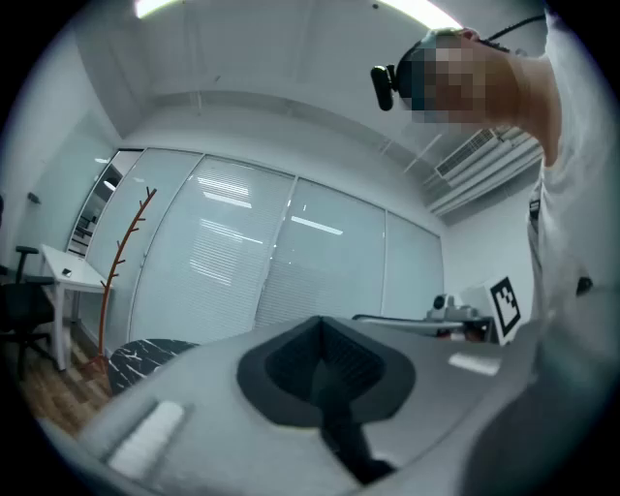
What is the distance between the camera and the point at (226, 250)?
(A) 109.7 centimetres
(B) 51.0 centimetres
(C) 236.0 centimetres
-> A
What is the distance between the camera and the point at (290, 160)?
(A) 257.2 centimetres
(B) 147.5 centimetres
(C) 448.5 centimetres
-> B
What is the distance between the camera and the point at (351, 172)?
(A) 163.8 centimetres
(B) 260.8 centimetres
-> A
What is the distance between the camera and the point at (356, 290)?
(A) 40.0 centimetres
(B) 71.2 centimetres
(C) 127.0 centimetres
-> C
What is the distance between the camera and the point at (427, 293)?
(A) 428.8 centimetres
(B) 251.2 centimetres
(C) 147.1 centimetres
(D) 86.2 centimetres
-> C
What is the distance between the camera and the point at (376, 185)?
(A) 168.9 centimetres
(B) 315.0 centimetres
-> A
